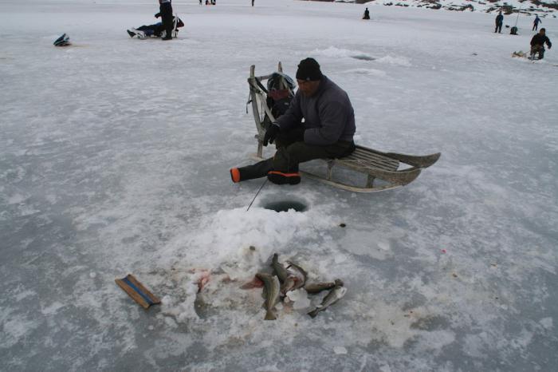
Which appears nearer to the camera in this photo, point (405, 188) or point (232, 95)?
point (405, 188)

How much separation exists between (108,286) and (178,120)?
4.08 m

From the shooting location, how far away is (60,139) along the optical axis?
5.65 meters

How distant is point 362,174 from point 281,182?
106 cm

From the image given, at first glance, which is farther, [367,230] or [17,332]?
[367,230]

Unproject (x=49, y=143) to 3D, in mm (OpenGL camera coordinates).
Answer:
(-3188, 593, -5496)

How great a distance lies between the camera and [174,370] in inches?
90.7

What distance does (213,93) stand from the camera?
27.2 ft

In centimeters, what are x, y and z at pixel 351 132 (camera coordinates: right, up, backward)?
(80, 59, -437)

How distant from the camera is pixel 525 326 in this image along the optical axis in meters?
2.68

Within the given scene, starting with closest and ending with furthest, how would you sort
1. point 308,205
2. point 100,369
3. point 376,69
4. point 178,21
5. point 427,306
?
point 100,369 → point 427,306 → point 308,205 → point 376,69 → point 178,21

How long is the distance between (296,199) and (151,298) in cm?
191

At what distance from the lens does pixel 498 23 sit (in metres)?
24.4

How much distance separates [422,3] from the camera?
2525 inches

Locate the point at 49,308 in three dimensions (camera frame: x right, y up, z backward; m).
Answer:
(-1.58, -0.84, -2.71)

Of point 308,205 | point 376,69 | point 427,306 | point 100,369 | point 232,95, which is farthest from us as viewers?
point 376,69

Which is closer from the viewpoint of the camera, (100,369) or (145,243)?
(100,369)

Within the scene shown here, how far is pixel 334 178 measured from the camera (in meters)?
4.73

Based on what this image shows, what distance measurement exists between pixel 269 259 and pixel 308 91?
185cm

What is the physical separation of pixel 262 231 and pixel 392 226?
126 centimetres

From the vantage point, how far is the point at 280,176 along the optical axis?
441 cm

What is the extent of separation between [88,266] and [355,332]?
209 centimetres

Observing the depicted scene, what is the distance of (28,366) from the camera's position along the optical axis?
2.31 meters
